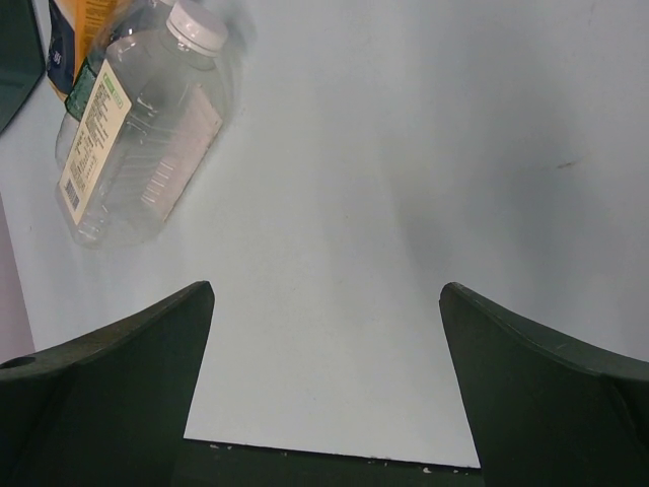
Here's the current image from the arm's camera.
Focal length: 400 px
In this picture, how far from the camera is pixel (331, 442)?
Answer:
305 millimetres
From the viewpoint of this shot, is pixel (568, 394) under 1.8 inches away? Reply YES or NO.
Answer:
NO
